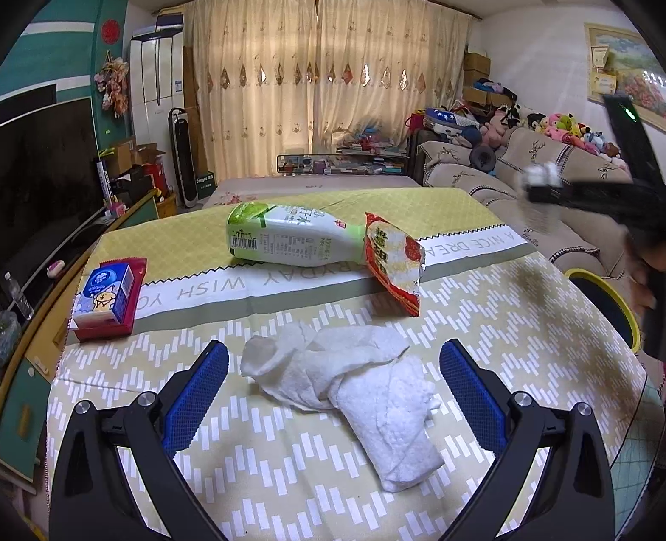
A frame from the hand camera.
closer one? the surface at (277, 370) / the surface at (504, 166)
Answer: the surface at (277, 370)
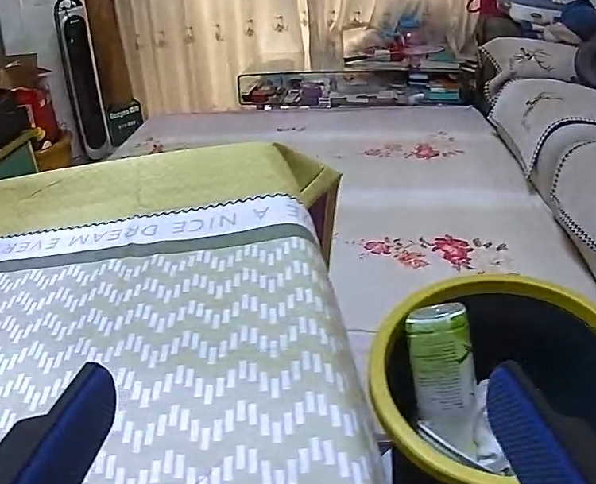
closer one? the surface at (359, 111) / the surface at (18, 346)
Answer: the surface at (18, 346)
